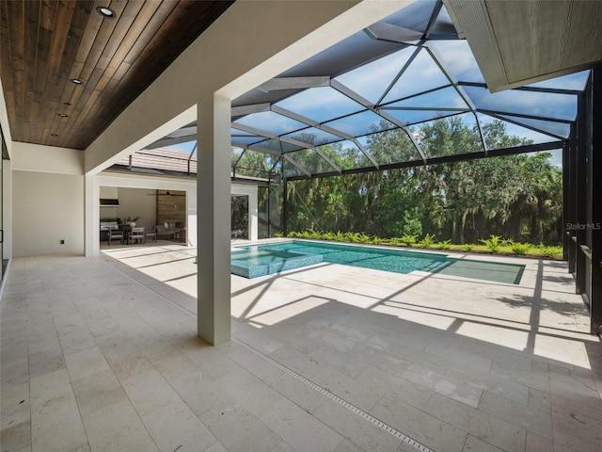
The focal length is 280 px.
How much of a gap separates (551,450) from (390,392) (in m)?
0.87

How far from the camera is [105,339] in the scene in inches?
114

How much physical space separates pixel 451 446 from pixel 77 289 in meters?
5.57

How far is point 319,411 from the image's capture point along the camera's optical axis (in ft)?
6.02

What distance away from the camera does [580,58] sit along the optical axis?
2707 mm

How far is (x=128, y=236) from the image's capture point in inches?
464

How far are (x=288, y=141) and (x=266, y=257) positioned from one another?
3909 millimetres

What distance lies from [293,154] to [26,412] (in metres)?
11.1

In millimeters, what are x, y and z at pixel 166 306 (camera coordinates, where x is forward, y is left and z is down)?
(3910, 1854, 1104)

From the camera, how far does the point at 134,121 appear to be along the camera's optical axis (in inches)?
174

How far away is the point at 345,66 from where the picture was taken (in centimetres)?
503

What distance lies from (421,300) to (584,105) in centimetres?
398

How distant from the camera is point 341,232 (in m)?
13.6

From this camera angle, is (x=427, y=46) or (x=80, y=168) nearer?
(x=427, y=46)

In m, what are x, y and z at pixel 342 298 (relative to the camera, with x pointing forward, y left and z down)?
(4.33, -0.64, 1.11)

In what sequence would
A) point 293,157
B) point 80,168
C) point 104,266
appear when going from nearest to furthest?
point 104,266, point 80,168, point 293,157

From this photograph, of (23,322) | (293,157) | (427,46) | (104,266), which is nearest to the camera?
(23,322)

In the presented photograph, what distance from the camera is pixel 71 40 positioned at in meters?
2.95

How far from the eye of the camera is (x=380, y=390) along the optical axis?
2.06 m

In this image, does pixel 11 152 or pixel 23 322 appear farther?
pixel 11 152

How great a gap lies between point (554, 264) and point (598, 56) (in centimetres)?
645

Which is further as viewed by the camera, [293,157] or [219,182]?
[293,157]

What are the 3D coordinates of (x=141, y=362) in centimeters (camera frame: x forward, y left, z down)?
(245, 137, 117)
